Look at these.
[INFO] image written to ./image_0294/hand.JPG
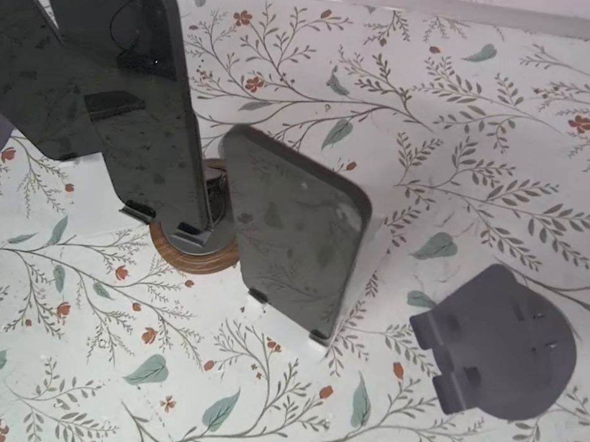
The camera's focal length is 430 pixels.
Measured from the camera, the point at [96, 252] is 34.2 cm away.
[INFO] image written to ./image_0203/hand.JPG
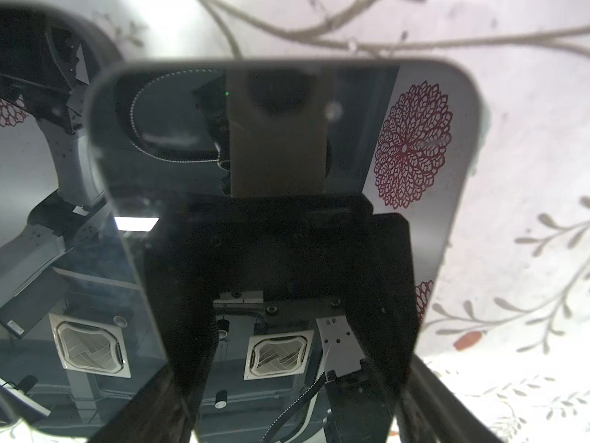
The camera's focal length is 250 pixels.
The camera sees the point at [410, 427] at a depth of 7.9 cm.
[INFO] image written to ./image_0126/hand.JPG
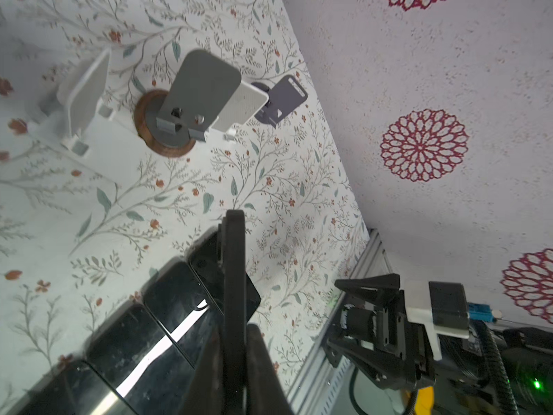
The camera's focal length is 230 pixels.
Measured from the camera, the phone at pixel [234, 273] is 8.6 cm away.
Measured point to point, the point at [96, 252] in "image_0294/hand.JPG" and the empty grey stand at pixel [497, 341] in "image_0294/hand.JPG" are 29.6 cm apart.
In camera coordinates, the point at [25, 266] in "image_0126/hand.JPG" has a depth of 19.0 cm.
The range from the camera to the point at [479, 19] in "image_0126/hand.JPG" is 50.5 cm.
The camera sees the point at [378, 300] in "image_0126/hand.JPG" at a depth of 36.2 cm.
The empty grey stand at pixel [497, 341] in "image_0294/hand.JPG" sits 21.6 cm from the camera.
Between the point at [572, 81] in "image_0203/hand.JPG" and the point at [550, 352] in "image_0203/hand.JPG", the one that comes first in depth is the point at [572, 81] in "image_0203/hand.JPG".
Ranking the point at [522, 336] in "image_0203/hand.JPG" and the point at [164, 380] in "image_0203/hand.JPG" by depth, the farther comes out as the point at [522, 336] in "image_0203/hand.JPG".
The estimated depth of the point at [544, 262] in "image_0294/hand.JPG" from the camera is 30.6 cm.
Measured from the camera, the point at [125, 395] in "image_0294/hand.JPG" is 29.5 cm away.
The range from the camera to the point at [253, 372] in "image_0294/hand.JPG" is 29.3 cm.
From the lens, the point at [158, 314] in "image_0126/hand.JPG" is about 27.3 cm away.
